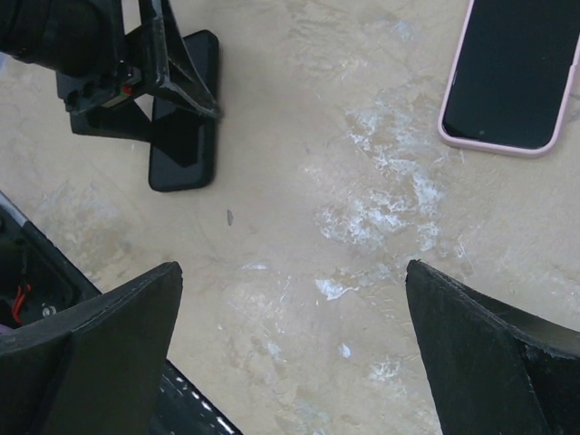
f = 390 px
Compute the depth of point (363,147) in camera coordinates. Answer: 31.0 cm
Find the depth of point (398,315). Answer: 28.1 cm
depth from camera for point (86,364) Answer: 8.3 cm
Please tell me the depth of point (294,161) as seen from the camera. Answer: 33.3 cm
What distance is point (521,258) from the camera at? Answer: 25.5 cm
